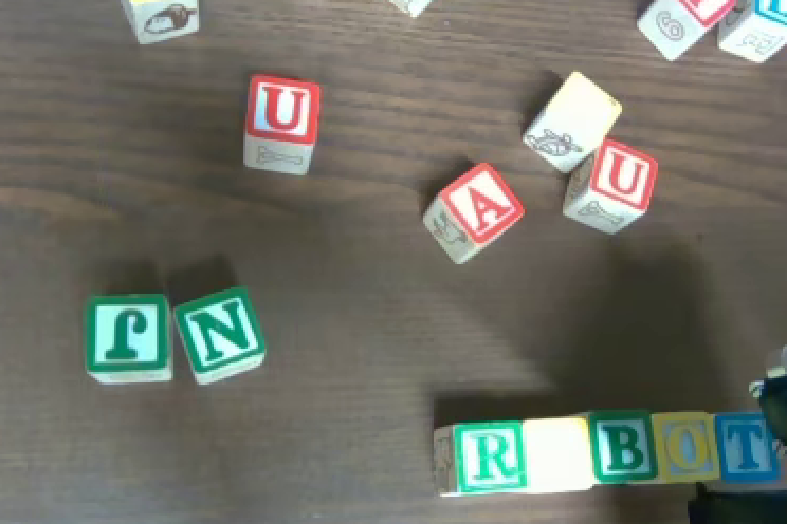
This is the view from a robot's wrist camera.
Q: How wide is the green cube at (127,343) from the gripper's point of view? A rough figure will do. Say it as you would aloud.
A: thirty-one millimetres
